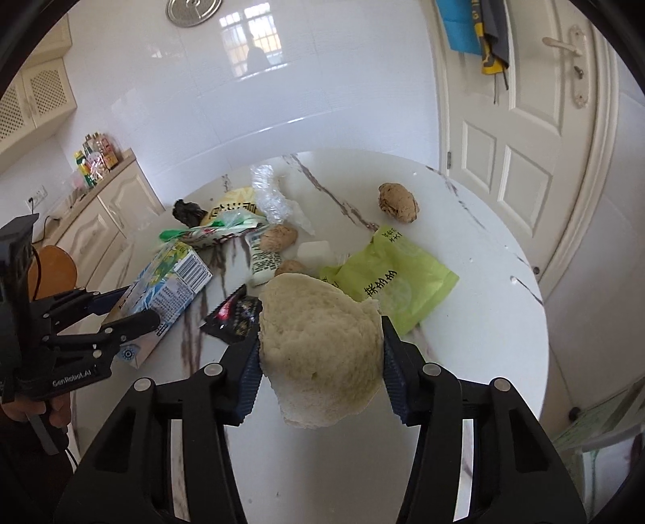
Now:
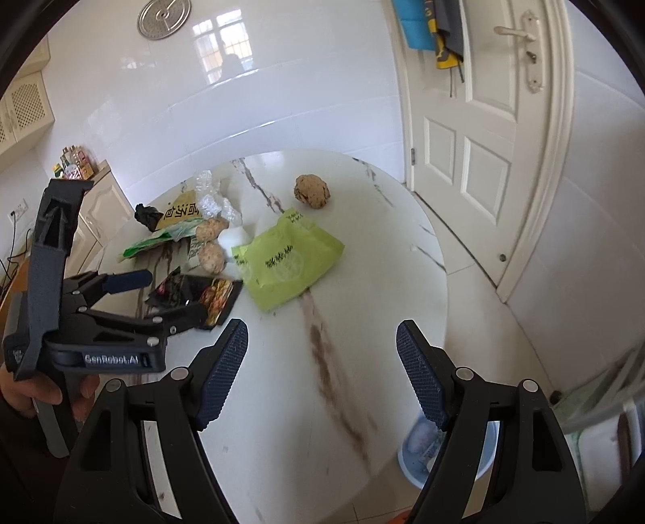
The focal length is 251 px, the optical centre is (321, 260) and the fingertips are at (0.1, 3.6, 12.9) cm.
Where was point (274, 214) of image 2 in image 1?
[355, 226]
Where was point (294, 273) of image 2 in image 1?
[400, 304]
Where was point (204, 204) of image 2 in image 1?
[273, 205]
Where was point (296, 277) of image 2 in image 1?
[402, 309]
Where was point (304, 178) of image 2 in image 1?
[391, 187]
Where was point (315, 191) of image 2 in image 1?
[406, 205]
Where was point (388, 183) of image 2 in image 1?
[472, 200]
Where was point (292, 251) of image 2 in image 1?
[396, 278]
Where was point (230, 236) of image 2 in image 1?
[315, 252]
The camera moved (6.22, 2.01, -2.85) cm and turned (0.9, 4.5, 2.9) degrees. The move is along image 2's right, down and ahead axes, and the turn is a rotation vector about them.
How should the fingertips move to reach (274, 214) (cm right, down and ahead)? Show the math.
Match in image 1: (355, 226)
Lens distortion: small
With the camera's turn undone = (355, 226) rotated by (-0.9, -4.5, -2.9) degrees = (333, 229)
Shift in x = 333 - 274 = 59 px
Pixels from centre = 333 - 321 = 12 px
Depth = (focal length × move right - pixels from centre × move ahead) / shift = (251 × 6.22 - 12 × (-2.85)) / 59 = (1561.22 - (-34.2)) / 59 = 1595.42 / 59 = 27.0 cm
Right of the camera ≈ -5.2 cm
Down from the camera ≈ -5.1 cm
From the fingertips = (right, down, depth) - fingertips = (-5.2, -5.1, 27.0) - (0.1, 3.6, 12.9) = (-5.3, -8.7, 14.1) cm
Would the fingertips close on that exact spot? no
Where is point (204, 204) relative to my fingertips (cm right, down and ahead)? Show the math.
Match in image 1: (273, 205)
Lens distortion: too large to triangulate
Depth ≈ 25.6 cm
Right of the camera ≈ -13.2 cm
Down from the camera ≈ -6.4 cm
From the fingertips = (right, down, depth) - fingertips = (-13.2, -6.4, 25.6) - (0.1, 3.6, 12.9) = (-13.3, -10.0, 12.7) cm
Would the fingertips close on that exact spot? no
